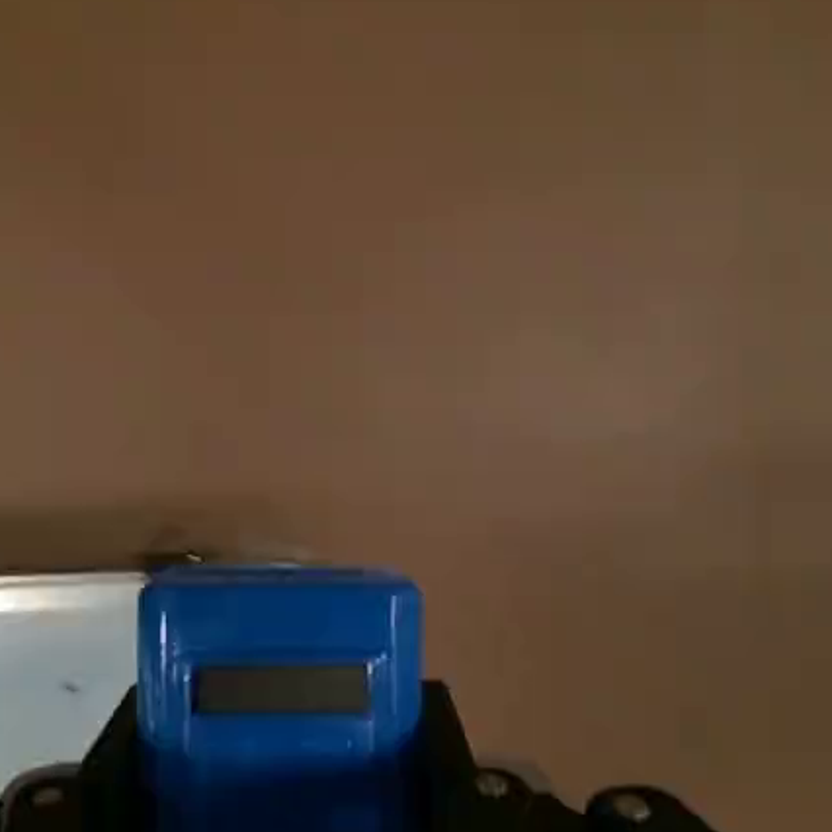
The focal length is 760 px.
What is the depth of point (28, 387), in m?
0.317
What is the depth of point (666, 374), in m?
0.333
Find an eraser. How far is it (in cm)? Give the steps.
Location: (276, 704)
Opposite edges: (139, 736), (413, 736)
Span in the image = 413 - 139 = 274 px
True span ≈ 4.7 cm
Distance = focal length * true span / span in the image = 760 * 4.7 / 274 = 13.0 cm
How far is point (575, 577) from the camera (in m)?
0.328
